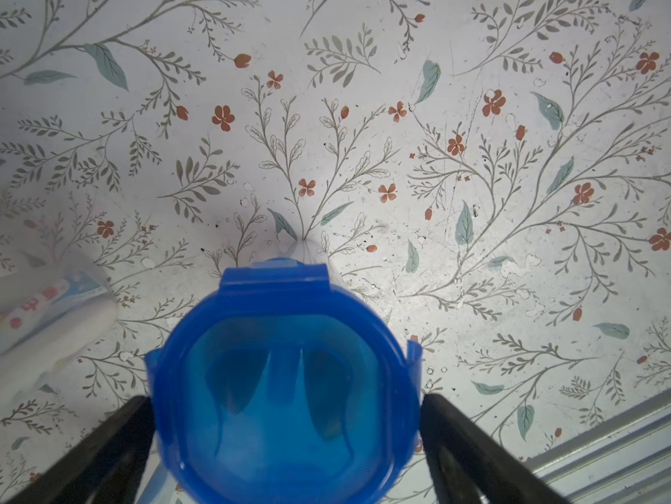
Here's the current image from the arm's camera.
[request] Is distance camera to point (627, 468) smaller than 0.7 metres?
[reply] yes
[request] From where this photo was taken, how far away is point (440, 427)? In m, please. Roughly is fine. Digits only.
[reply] 0.09
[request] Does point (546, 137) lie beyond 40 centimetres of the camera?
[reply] no
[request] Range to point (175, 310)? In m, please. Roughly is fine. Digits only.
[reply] 0.22
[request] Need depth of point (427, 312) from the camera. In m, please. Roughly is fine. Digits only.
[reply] 0.24
